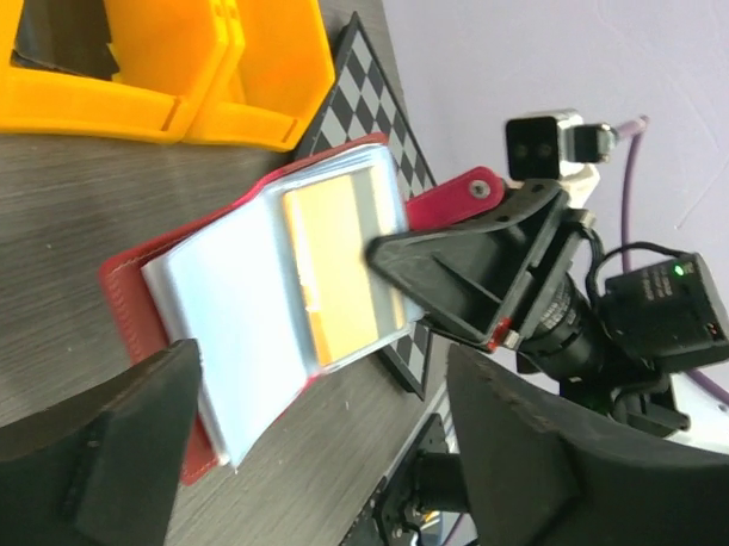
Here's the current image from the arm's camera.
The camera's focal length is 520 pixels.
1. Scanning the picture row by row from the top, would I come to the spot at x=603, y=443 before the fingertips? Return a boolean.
False
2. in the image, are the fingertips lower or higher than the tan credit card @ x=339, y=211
Lower
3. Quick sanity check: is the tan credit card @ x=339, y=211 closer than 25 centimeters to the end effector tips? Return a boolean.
True
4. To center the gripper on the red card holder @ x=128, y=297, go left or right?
left
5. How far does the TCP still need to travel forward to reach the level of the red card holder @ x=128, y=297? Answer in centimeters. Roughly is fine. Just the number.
3
